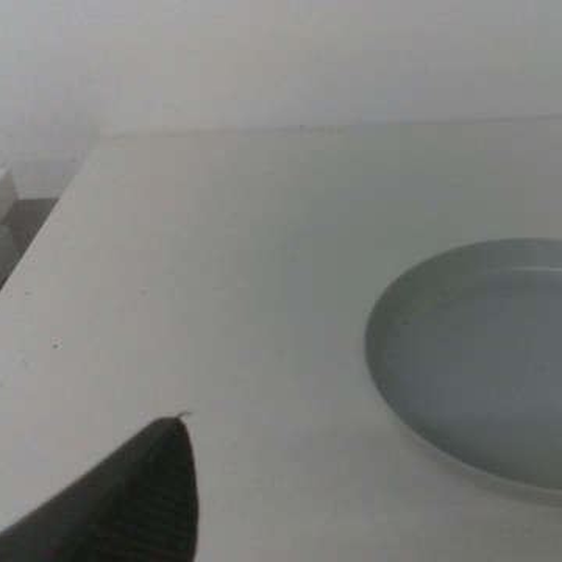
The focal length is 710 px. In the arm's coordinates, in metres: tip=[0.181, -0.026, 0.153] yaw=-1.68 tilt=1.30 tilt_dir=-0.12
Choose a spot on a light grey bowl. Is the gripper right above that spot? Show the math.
Light grey bowl: pixel (534, 333)
Going straight down, the gripper lands: below the picture
Error right in the picture ≈ 0.078 m
Error up in the picture ≈ 0.205 m
Picture right, in the arm's axes = (cos(yaw), sin(yaw)) = (cos(-1.68), sin(-1.68)) = (-0.109, -0.994)
Picture up, in the arm's axes = (-sin(yaw), cos(yaw)) = (0.994, -0.109)
Move = error right × picture right + error up × picture up = 0.078 × (-0.109, -0.994) + 0.205 × (0.994, -0.109) = (0.195, -0.100) m
Goal = tip + move = (0.181, -0.026) + (0.195, -0.100) = (0.376, -0.126) m
Length of the move = √(0.195² + (-0.100)²) = 0.219 m
Lined up (within 0.02 m)? 0.219 ≥ 0.02, so no
